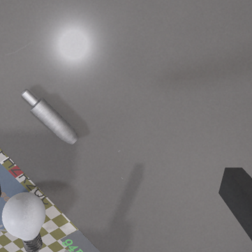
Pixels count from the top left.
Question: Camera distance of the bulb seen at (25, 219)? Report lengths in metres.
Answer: Approximately 0.167 m.

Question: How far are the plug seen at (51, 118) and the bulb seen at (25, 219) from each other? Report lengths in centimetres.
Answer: 7.0 cm or so.

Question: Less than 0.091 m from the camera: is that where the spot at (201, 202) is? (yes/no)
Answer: no

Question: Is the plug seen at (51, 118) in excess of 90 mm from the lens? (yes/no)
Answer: yes

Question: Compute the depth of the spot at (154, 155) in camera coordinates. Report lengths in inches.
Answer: That's 7.6 in.

